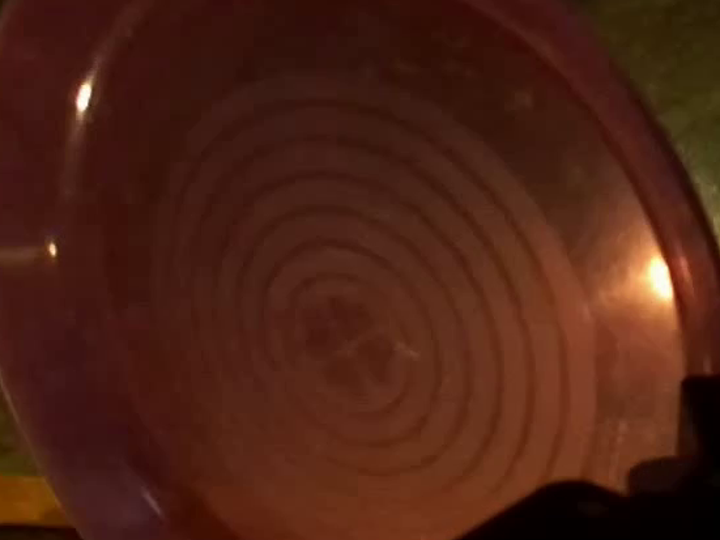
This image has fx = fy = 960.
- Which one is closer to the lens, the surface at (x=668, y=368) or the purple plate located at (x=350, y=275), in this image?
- the surface at (x=668, y=368)
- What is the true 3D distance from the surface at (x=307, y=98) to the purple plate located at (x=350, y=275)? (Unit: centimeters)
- 4.0 centimeters
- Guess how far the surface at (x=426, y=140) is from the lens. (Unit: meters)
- 0.194 meters
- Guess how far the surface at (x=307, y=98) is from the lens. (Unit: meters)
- 0.204 meters
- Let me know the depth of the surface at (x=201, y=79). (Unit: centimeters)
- 21.6 centimeters
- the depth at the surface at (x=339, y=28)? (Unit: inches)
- 7.5 inches
